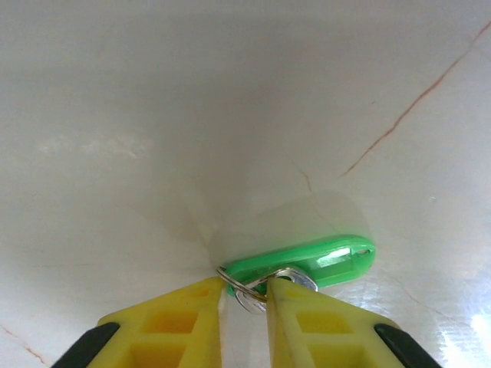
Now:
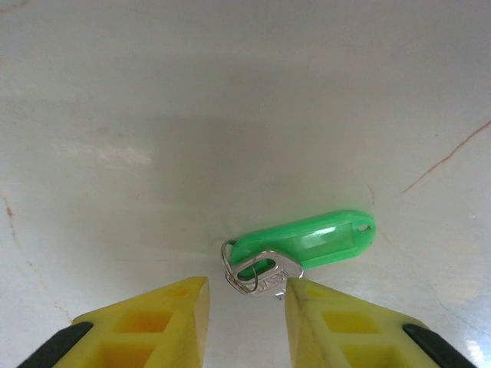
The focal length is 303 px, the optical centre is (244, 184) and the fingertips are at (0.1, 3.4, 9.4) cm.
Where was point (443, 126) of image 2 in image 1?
[380, 90]
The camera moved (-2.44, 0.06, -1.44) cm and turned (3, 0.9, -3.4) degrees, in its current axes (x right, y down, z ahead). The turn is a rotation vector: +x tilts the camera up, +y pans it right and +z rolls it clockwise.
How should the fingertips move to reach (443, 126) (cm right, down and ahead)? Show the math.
In image 1: (380, 90)
Lens distortion: small
With the camera's turn undone = (380, 90) rotated by (-3, -0.9, 3.4) degrees = (377, 116)
Parallax in x = 377 - 443 = -66 px
Pixels from centre = 377 - 244 = 133 px
Depth = (focal length * move right - pixels from centre * move ahead) / parallax = (303 * (-2.44) - 133 * (-1.44)) / (-66) = (-739.32 - (-191.52)) / (-66) = -547.8 / (-66) = 8.3 cm
Right of the camera = (x - centre x) * depth / focal length = (443 - 244) * 8.3 / 303 = 5.5 cm
Down from the camera = (y - centre y) * depth / focal length = (126 - 184) * 8.3 / 303 = -1.6 cm
From the fingertips = (right, down, depth) - fingertips = (5.5, -1.6, 8.3) - (0.1, 3.4, 9.4) = (5.4, -5.0, -1.1) cm
Would closing now pinch that exact spot? no
